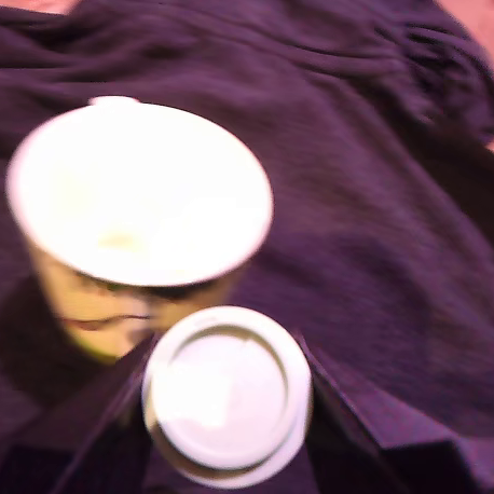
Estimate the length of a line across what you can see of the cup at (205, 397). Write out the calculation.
Real size ≈ 3.4 cm
Opposite edges: (142, 397), (311, 397)
Apparent size = 311 − 142 = 169 px
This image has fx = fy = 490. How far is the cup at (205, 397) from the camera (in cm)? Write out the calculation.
Depth = focal length × real size / apparent size = 490 × 3.4 / 169 = 9.9 cm
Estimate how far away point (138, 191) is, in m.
0.165
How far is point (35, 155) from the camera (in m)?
0.163
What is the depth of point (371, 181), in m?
0.267
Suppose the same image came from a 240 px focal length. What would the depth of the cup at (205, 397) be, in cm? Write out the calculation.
Depth = focal length × real size / apparent size = 240 × 3.4 / 169 = 4.8 cm
